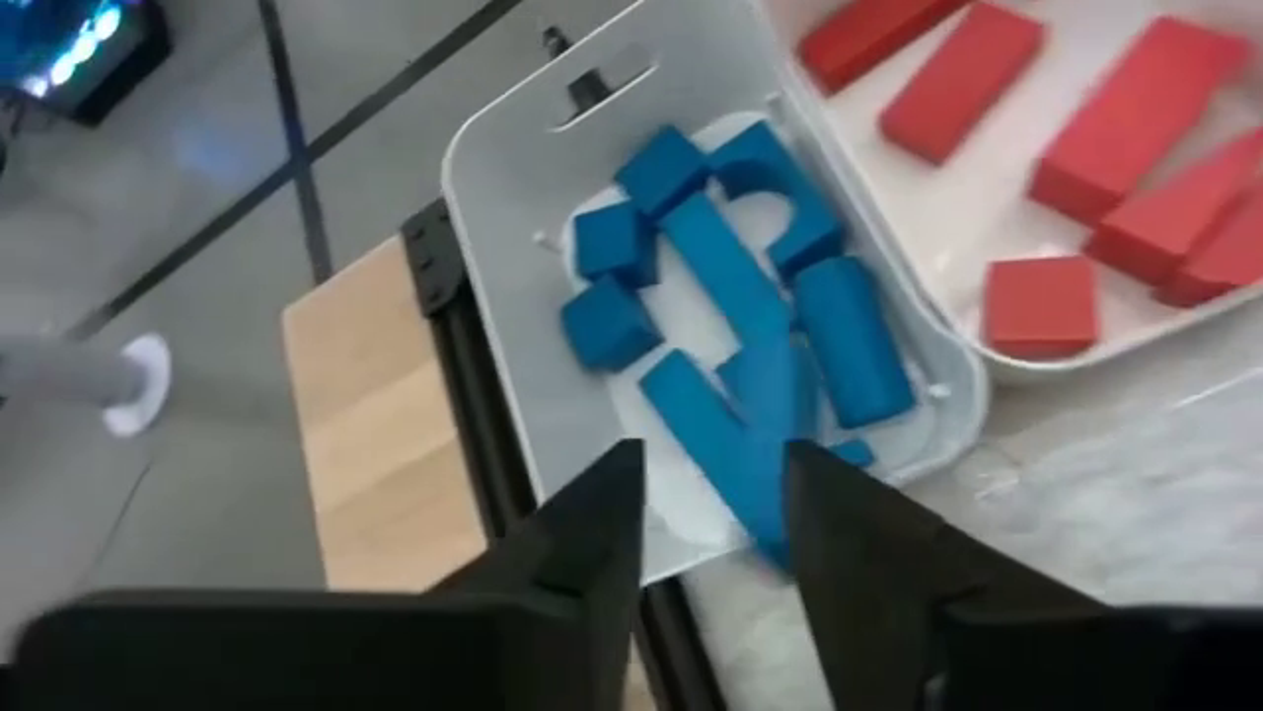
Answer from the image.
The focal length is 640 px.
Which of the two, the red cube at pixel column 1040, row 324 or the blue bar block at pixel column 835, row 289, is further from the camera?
blue bar block
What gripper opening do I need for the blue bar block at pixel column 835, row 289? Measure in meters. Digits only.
0.028
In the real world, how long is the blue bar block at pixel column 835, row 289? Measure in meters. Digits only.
0.062
